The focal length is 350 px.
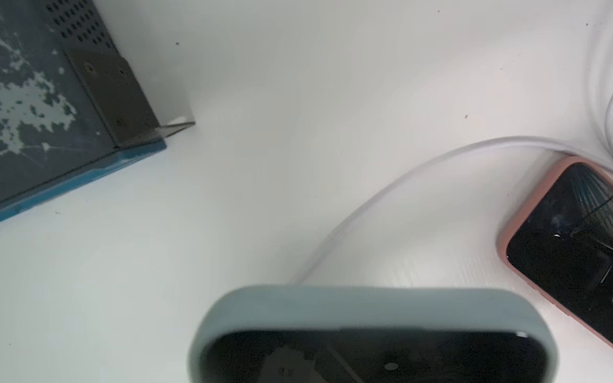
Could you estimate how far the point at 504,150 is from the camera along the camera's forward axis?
19.3 cm

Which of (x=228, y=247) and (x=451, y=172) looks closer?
(x=451, y=172)

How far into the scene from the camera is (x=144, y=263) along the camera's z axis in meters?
0.228

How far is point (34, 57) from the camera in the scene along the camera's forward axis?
168mm

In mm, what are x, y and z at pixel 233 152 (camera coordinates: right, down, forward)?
(-39, -20, 211)

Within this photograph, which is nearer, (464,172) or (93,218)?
(464,172)

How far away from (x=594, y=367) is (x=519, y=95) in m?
0.184

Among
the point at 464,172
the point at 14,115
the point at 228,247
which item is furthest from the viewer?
the point at 228,247

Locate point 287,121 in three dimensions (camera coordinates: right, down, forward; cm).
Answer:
(-0.9, -3.7, 20.5)

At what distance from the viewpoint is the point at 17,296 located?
0.241 m

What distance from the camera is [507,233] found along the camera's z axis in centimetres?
19.5

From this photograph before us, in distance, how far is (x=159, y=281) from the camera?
0.753ft

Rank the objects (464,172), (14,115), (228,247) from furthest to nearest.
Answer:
1. (228,247)
2. (464,172)
3. (14,115)

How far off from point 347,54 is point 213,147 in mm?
89

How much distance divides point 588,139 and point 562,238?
5.8cm

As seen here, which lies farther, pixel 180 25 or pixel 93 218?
pixel 93 218

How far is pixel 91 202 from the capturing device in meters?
0.225

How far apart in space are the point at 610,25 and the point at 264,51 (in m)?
0.193

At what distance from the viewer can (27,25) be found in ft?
0.542

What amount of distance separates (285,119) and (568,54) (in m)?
0.164

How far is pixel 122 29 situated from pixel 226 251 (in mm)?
123

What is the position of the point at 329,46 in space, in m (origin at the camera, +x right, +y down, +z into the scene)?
(0.014, -0.073, 0.195)

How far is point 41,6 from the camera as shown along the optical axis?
16.6 cm
